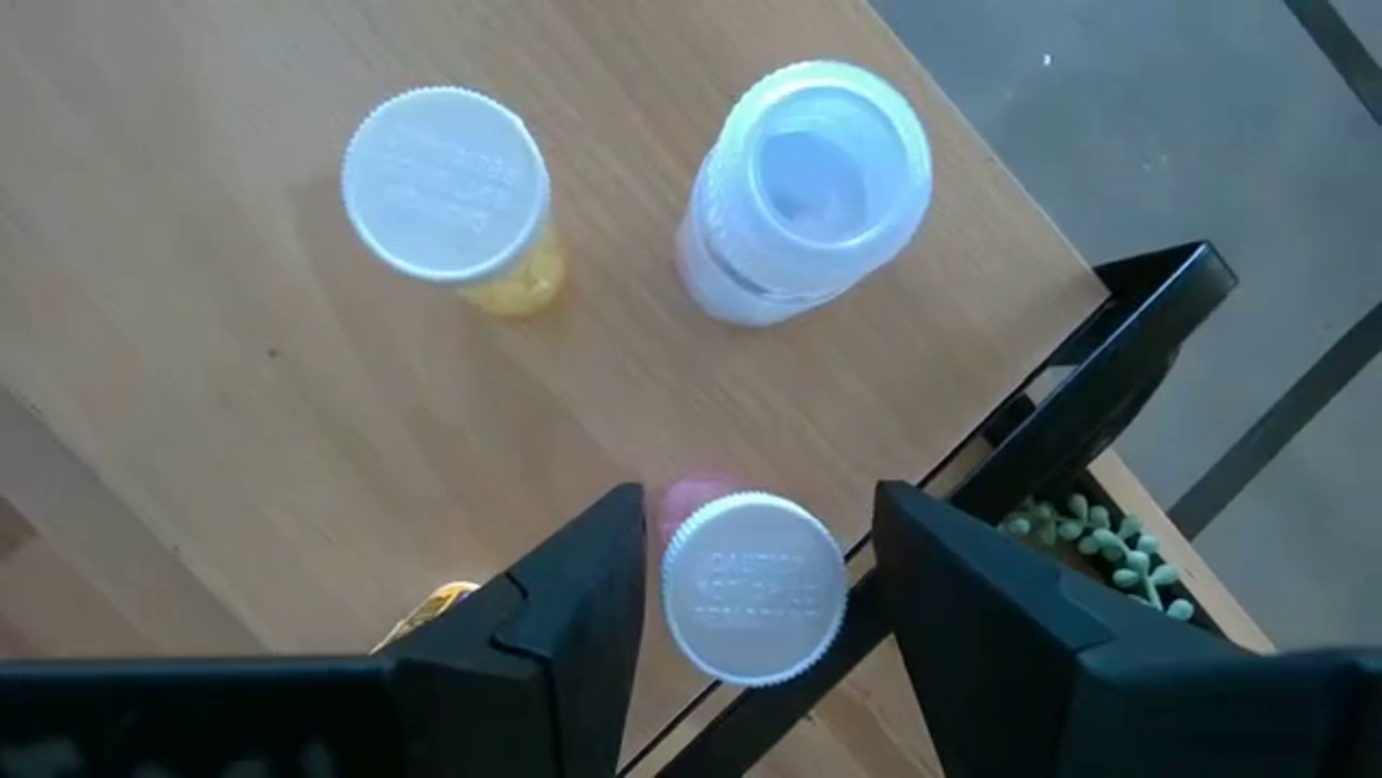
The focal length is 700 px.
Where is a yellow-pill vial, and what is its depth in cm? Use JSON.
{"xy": [443, 169], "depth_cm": 9.1}
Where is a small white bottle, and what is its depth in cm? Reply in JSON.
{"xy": [808, 204], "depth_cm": 9.9}
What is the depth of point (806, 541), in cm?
9.3
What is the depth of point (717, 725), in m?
0.12
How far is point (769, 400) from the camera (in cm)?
15.9
